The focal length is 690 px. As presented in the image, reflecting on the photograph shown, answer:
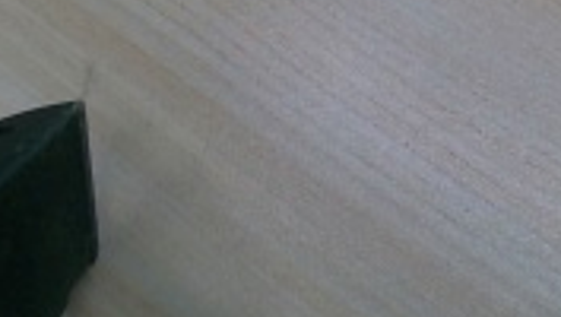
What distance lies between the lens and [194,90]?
0.360ft

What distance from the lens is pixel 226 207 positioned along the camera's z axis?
0.337 ft

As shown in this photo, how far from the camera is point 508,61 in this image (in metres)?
0.106

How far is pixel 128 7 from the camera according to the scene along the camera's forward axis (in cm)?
11.7

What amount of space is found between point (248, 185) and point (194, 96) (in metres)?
0.017

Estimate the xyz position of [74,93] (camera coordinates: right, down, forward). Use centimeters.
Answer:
(-3.2, -1.1, 11.2)

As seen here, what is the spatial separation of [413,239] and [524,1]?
4.5 cm

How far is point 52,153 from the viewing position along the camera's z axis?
0.076m

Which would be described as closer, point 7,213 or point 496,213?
point 7,213

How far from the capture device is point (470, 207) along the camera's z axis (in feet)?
0.324

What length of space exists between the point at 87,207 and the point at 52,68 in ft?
0.120

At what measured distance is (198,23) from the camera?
0.114m

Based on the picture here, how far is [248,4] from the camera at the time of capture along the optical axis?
114mm

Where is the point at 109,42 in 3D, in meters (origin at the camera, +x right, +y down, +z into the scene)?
(-0.028, -0.019, 0.114)

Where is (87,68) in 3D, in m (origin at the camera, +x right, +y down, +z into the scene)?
(-0.031, -0.015, 0.113)

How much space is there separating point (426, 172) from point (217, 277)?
33 millimetres

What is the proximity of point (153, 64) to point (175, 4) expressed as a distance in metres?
0.012

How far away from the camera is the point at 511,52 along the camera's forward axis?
106mm

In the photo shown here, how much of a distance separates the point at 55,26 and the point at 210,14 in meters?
0.026

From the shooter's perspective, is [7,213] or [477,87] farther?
[477,87]

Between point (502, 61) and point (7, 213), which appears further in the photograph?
point (502, 61)
